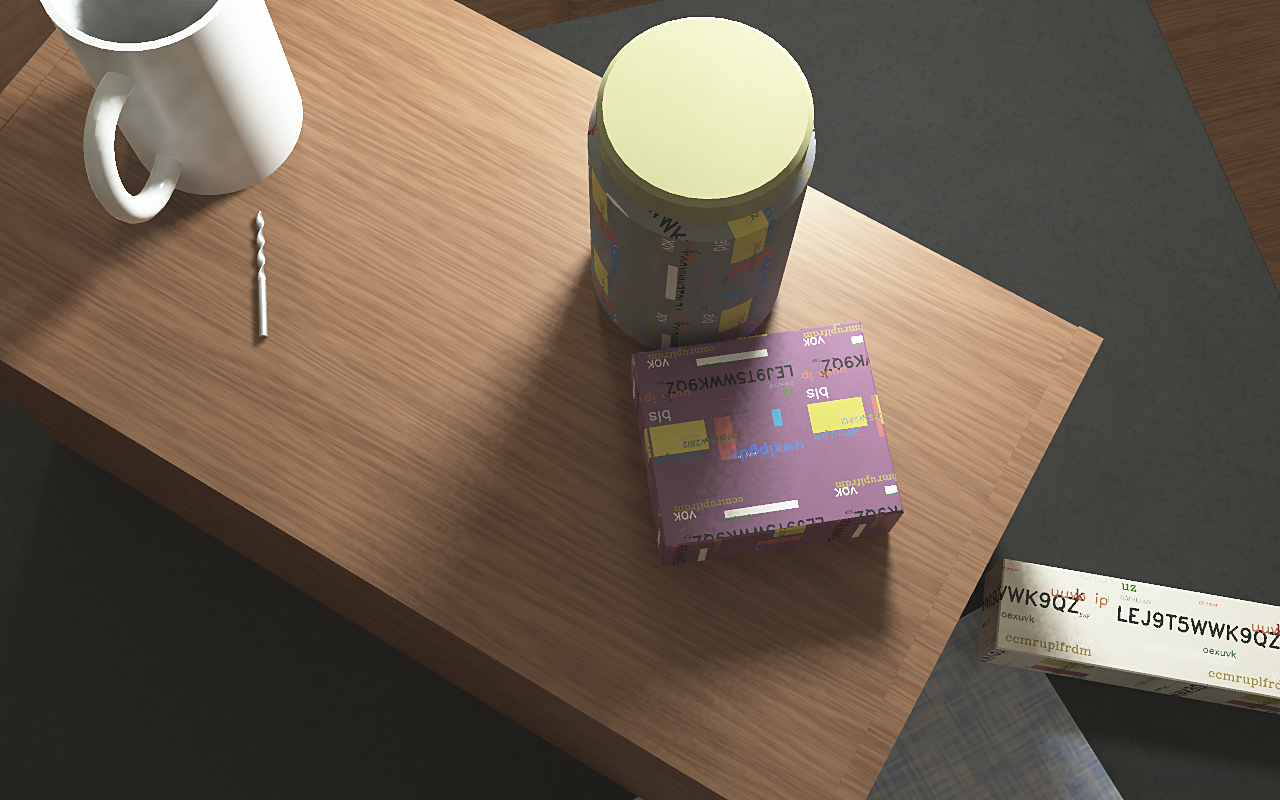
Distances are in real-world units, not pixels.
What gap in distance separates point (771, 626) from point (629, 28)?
1.494 feet

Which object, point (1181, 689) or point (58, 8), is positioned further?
point (1181, 689)

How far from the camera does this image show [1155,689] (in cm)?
72.1

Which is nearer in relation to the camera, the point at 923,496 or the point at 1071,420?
the point at 923,496

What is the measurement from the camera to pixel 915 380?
55.3 centimetres

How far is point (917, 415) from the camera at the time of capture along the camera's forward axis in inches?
21.58

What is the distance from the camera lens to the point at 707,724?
50.8 cm

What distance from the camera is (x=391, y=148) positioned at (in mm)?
583

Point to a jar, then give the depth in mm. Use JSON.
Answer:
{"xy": [696, 180], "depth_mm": 441}

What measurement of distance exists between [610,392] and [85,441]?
10.69 inches

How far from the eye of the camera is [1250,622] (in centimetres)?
70.2

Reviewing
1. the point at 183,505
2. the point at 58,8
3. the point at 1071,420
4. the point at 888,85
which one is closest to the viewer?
the point at 58,8

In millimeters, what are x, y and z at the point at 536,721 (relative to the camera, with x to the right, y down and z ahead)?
(-47, 146, 649)

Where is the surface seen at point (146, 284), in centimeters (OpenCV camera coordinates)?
(-19.3, -4.5, 56.0)

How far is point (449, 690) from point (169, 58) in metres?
0.359

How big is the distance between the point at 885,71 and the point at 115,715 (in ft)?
1.820

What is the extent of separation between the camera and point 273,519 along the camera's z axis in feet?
1.738

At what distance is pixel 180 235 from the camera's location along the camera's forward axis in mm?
568
